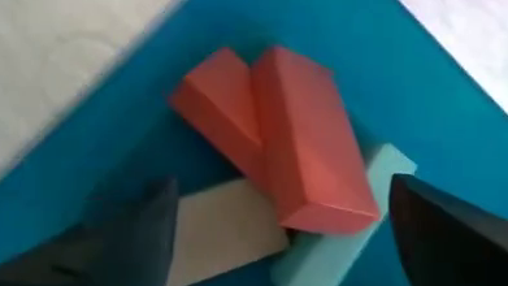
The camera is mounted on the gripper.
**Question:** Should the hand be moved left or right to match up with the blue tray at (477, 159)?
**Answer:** right

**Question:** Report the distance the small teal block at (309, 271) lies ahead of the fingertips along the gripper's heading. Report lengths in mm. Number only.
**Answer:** 11

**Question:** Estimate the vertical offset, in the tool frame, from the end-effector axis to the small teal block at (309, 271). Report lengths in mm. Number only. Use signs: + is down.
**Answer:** 34

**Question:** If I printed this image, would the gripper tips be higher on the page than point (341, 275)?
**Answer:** yes

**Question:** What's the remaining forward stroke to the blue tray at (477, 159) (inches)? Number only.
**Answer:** 0.8

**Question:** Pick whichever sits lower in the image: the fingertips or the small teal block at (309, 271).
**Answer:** the small teal block at (309, 271)

